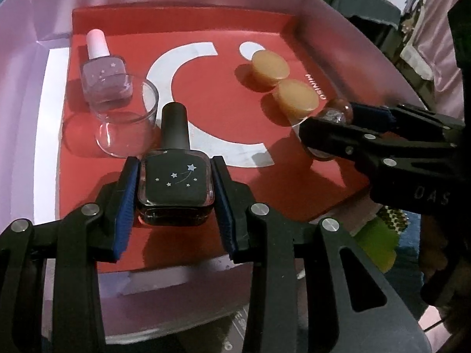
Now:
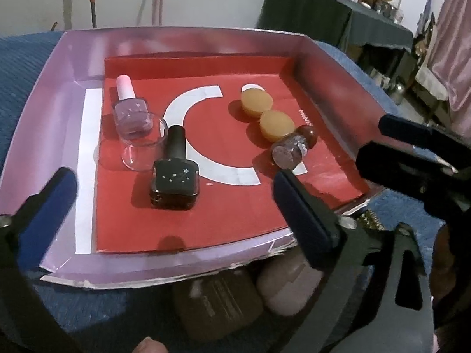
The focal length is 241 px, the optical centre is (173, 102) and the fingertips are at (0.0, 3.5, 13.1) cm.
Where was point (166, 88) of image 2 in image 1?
[148, 44]
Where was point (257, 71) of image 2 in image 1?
[256, 28]
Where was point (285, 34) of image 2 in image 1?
out of view
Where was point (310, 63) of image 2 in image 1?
[315, 22]
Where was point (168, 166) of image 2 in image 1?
[164, 161]
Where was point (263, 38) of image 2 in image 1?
out of view
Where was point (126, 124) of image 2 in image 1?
[98, 91]
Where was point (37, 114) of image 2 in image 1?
out of view
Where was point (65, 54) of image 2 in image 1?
[24, 7]
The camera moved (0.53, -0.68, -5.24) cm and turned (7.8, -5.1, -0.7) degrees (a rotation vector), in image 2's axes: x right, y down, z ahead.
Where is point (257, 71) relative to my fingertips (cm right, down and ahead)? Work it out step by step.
In image 1: (256, 28)
Lens distortion: too large to triangulate
Estimated depth ≈ 31.0 cm
Right of the camera ≈ 11.5 cm
Down from the camera ≈ -4.2 cm
From the fingertips = (right, down, depth) - fingertips = (11.5, -4.2, 31.0) - (0.0, 3.5, 13.1) = (11.5, -7.7, 17.9) cm
Between the fingers? no
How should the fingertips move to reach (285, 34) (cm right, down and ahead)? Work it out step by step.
In image 1: out of view, so can't triangulate
Estimated depth ≈ 29.0 cm
Right of the camera ≈ 15.2 cm
Down from the camera ≈ -9.2 cm
From the fingertips = (right, down, depth) - fingertips = (15.2, -9.2, 29.0) - (0.0, 3.5, 13.1) = (15.2, -12.7, 15.9) cm
Between the fingers? no
